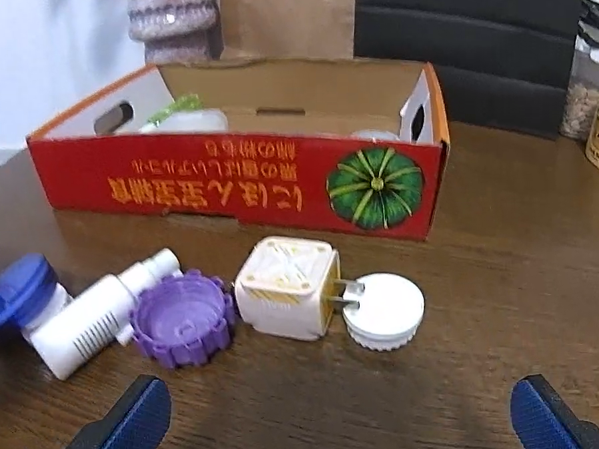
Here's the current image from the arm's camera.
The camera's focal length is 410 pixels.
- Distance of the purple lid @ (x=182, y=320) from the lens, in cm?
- 19.2 cm
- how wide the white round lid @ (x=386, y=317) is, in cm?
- 3.7 cm
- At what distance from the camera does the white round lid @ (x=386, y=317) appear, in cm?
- 19.0 cm
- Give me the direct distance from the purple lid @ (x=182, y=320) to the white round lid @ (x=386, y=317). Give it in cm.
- 10.1 cm
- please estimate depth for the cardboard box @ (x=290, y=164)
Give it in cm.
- 23.9 cm
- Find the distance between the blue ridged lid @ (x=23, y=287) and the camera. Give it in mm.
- 178 mm
